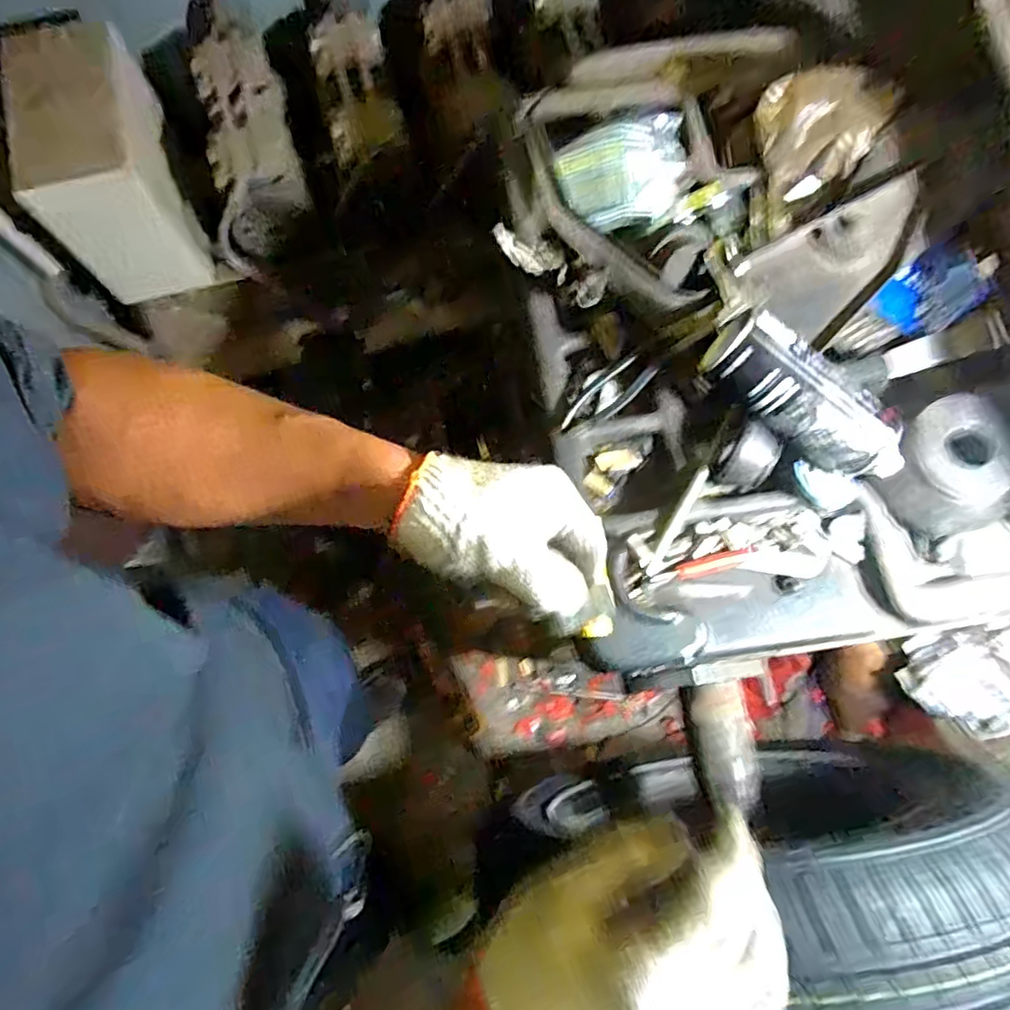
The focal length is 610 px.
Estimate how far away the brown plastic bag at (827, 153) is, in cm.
63.0
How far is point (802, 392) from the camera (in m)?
0.492
